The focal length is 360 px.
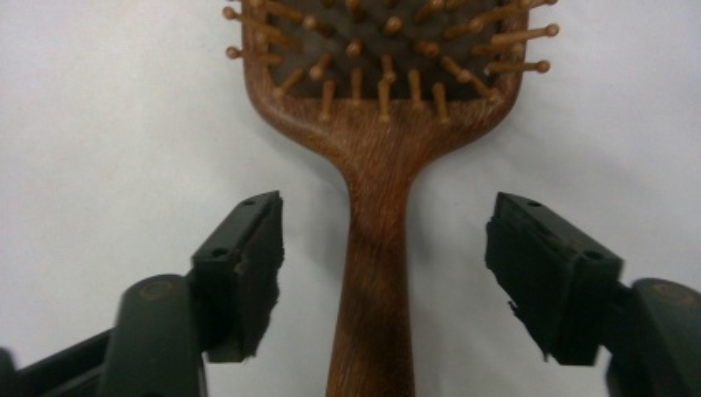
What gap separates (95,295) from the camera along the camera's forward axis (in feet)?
0.406

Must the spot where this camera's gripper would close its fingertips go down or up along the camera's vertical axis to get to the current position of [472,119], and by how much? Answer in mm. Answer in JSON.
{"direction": "up", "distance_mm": 26}

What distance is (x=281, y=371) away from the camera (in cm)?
12.5

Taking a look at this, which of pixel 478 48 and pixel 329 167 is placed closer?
pixel 478 48

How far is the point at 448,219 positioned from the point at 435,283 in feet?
0.074

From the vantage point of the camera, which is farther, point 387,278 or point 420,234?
point 420,234

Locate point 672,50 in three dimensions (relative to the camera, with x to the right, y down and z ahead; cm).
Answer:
(10.4, -4.8, 11.5)

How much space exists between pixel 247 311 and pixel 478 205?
8.3 cm

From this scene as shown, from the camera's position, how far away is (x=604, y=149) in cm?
11.8

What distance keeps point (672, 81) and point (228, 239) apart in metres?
0.144

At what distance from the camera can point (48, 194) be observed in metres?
0.121

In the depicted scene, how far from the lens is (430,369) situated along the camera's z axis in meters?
0.124

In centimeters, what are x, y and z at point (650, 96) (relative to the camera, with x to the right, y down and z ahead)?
(9.8, -3.3, 11.6)

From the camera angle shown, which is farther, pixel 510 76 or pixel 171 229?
pixel 171 229

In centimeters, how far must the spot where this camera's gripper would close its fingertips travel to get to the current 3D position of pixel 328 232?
1.9

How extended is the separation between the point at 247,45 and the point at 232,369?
0.106 metres

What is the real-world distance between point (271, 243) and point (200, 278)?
0.024 metres

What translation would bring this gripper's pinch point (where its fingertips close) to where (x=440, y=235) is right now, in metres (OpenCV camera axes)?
(0.022, 0.006, 0.008)

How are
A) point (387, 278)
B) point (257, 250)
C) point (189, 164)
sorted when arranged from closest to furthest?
point (257, 250) < point (387, 278) < point (189, 164)

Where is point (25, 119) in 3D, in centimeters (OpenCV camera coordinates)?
(-10.8, -2.6, 11.9)

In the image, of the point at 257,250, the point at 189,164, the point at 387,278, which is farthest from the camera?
the point at 189,164

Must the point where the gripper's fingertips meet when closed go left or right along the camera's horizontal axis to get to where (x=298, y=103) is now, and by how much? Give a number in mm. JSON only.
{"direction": "left", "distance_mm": 23}

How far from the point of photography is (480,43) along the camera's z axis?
0.081 m

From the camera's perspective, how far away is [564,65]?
0.380 feet

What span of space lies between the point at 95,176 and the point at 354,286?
0.311 feet

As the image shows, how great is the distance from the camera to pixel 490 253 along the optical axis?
0.096 meters

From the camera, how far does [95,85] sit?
0.118 m
